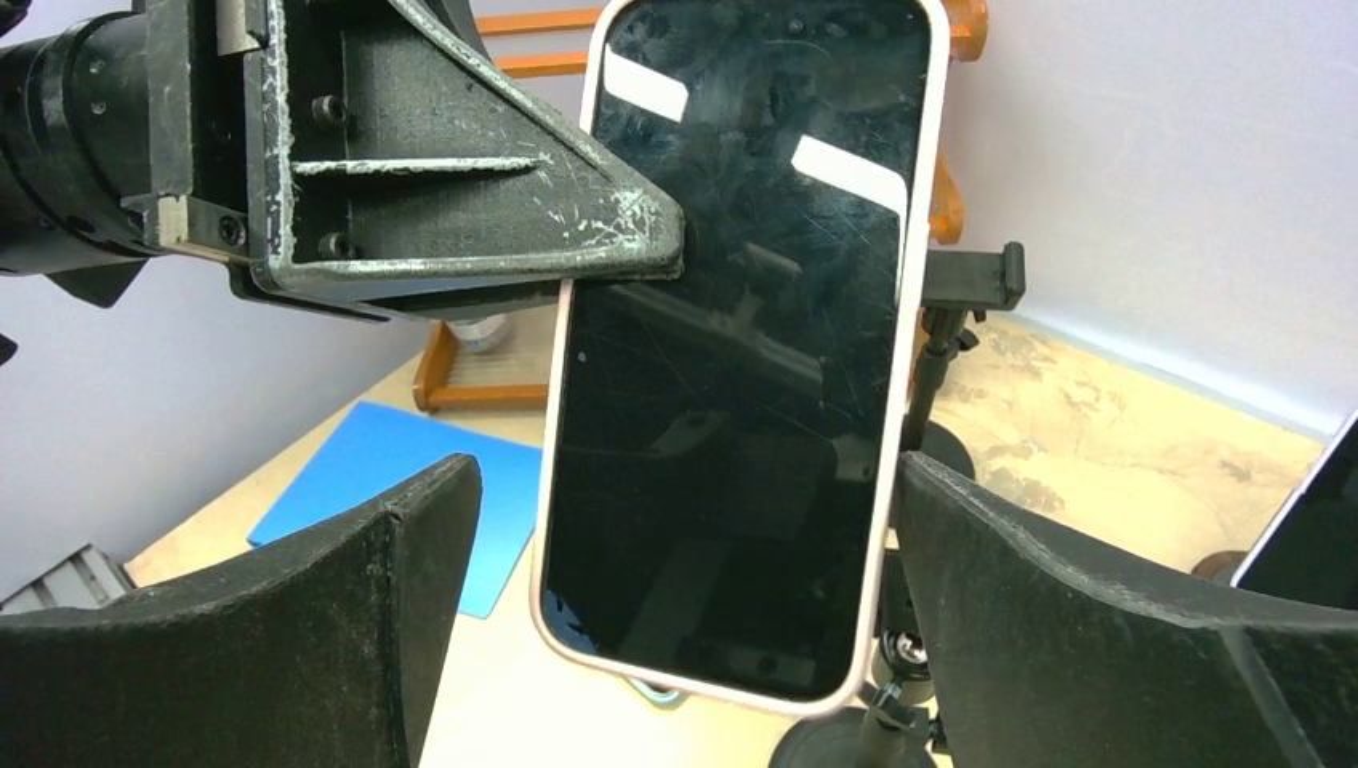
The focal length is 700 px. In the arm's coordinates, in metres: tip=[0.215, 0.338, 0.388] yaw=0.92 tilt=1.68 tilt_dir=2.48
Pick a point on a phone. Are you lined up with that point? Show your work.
Phone: at (737, 352)
Spot straight below the gripper: (684, 466)
Error right in the picture ~ 0.013 m
Error up in the picture ~ 0.012 m
Picture right, in the arm's axes = (cos(yaw), sin(yaw)) = (cos(0.92), sin(0.92)) = (0.606, 0.796)
Picture up, in the arm's axes = (-sin(yaw), cos(yaw)) = (-0.796, 0.606)
Move = error right * picture right + error up * picture up = 0.013 * (0.606, 0.796) + 0.012 * (-0.796, 0.606) = (-0.002, 0.018) m
Goal = tip + move = (0.215, 0.338) + (-0.002, 0.018) = (0.213, 0.356) m
Distance to move = sqrt((-0.002)**2 + 0.018**2) = 0.018 m
Lined up (within 0.02 m)? 0.018 < 0.02, so yes
